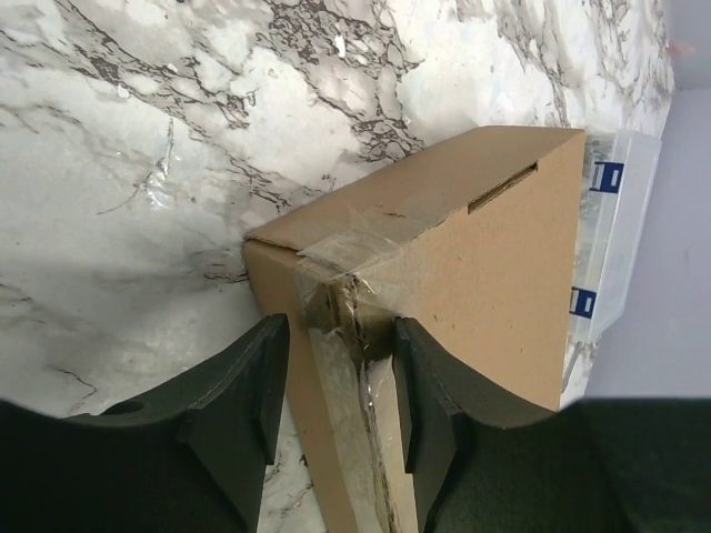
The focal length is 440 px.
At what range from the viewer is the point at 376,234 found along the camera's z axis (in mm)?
146

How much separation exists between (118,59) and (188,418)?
4.33 inches

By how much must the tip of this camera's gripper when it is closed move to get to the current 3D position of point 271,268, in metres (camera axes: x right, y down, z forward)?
(-0.024, -0.020, 0.002)

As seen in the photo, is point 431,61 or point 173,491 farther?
point 431,61

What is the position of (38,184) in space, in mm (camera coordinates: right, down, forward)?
(-87, -24, 117)

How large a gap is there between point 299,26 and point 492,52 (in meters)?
0.15

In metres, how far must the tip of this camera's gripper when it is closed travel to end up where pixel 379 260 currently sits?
0.03

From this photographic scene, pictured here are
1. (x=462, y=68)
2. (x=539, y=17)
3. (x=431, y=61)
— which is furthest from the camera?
(x=539, y=17)

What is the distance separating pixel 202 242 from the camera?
156mm

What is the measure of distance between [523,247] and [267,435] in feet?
0.48

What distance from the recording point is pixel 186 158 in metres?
0.14

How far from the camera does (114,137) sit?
0.419 feet

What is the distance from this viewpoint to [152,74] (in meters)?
0.13

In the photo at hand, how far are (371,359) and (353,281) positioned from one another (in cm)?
2.9

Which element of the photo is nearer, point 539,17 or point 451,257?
point 451,257

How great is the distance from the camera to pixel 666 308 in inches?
25.26

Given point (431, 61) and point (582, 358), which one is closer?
point (431, 61)

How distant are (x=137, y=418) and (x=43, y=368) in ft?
0.29

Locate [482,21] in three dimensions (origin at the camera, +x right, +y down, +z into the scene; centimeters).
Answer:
(7.2, -14.5, 25.1)

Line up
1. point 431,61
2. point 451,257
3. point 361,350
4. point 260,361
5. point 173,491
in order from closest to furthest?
1. point 173,491
2. point 260,361
3. point 361,350
4. point 451,257
5. point 431,61

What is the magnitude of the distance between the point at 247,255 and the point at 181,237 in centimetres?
2.5

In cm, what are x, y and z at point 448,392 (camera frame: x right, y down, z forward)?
(1.7, 2.3, 8.2)

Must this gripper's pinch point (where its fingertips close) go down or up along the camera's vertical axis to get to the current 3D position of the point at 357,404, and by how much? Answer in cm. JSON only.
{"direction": "down", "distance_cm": 2.6}

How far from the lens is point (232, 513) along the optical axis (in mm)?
89

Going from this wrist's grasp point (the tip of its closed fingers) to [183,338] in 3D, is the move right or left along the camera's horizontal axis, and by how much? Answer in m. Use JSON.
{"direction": "left", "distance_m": 0.058}

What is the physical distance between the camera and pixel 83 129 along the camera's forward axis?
0.12 m

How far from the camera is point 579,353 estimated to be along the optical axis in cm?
58.8
